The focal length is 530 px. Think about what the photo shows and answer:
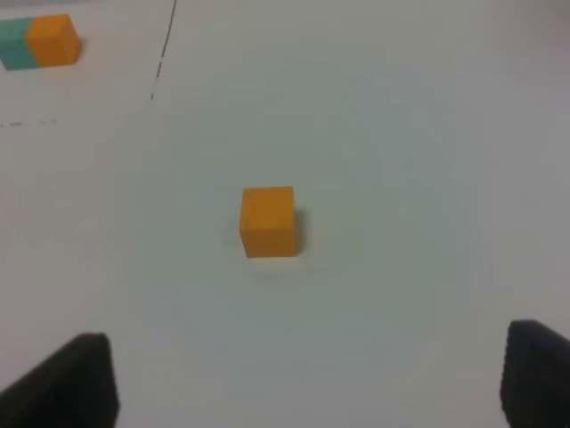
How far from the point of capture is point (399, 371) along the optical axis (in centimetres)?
36.6

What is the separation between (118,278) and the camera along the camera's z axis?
43.1cm

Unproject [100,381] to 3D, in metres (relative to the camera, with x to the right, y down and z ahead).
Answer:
(-0.038, 0.034, 0.111)

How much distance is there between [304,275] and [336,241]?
42mm

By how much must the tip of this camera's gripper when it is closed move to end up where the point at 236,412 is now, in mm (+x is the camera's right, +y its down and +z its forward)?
(-36, 98, 238)

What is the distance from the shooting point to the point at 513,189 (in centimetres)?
45.7

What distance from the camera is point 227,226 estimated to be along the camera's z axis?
45.7 centimetres

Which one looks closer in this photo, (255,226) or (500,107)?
(255,226)

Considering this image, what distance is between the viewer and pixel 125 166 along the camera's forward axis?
20.19 inches

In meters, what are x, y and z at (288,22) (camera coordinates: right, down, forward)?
(0.006, -0.233, 0.647)

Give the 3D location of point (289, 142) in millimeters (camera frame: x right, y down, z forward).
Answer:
(7, -73, 517)

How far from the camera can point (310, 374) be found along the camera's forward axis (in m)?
0.370

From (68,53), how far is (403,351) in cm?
49.4

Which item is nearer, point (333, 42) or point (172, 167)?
point (172, 167)

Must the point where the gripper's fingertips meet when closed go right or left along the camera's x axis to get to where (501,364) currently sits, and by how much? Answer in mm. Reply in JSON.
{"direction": "right", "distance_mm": 142}

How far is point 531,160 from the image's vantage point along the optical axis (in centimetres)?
47.6

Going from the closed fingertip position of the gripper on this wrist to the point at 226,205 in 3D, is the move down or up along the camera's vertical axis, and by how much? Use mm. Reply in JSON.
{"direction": "up", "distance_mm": 41}

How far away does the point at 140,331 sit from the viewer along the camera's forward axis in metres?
0.401

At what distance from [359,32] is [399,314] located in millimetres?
366

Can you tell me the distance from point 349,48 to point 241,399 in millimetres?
407

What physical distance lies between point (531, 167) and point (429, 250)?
13.0 cm

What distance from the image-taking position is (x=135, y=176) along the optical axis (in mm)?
502

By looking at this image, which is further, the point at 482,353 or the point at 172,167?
the point at 172,167

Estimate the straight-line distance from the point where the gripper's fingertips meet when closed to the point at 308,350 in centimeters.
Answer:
26.8

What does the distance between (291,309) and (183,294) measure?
0.085m

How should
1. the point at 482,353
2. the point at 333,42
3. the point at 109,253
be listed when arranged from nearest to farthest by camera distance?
the point at 482,353 → the point at 109,253 → the point at 333,42

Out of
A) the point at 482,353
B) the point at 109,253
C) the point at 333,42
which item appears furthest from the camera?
the point at 333,42
